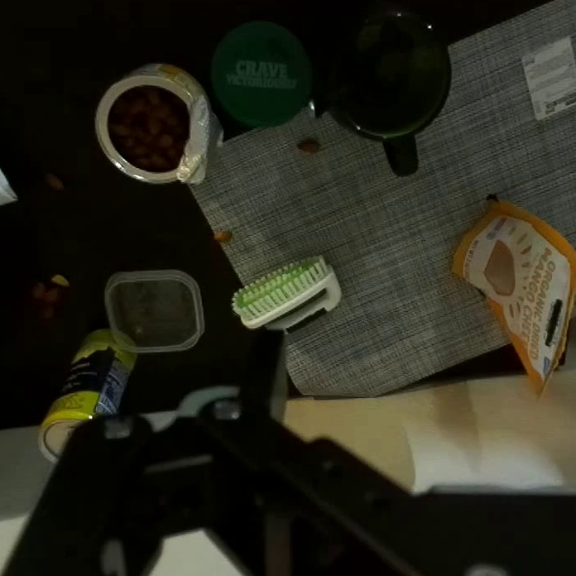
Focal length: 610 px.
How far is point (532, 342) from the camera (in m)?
0.507
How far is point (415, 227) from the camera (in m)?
0.601
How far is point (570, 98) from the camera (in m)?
0.556
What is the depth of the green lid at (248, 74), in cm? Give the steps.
Actual size ≈ 8.5 cm
Opposite edges: (211, 74), (311, 74)
Apparent size = 311 − 211 = 100 px
Depth = focal length × actual size / apparent size = 610 × 8.5 / 100 = 51.9 cm
